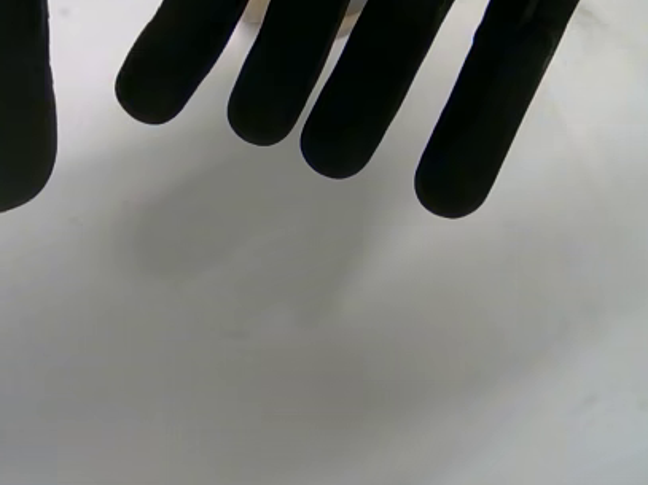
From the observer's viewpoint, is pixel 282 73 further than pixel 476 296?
No

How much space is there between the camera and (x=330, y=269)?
0.252 metres

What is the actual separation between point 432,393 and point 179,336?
0.324 ft

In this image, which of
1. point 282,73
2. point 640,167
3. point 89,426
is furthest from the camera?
point 640,167

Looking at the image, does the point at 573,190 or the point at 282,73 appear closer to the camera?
the point at 282,73

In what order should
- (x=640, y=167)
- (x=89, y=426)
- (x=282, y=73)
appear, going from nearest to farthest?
(x=282, y=73) < (x=89, y=426) < (x=640, y=167)

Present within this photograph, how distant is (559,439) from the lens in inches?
10.21

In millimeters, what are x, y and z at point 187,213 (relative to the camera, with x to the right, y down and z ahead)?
(-54, -11, 243)

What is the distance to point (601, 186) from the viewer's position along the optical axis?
288mm

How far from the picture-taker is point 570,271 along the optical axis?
0.273 metres

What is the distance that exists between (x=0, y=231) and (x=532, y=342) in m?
0.212

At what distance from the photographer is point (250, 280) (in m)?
0.244

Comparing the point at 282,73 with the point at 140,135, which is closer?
the point at 282,73

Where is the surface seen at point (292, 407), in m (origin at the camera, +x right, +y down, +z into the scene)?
(-0.012, 0.061, 0.237)

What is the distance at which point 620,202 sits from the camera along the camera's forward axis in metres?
0.288

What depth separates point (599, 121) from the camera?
29.6 cm

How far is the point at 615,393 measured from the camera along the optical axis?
268mm

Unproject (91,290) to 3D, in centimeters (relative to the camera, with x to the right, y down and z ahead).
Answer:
(-8.7, 1.8, 22.9)

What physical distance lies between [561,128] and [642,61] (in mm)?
58

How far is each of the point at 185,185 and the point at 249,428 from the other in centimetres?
9.5

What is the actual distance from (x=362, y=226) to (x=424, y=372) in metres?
0.061

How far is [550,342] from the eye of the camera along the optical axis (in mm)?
265

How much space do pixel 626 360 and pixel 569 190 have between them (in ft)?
0.240
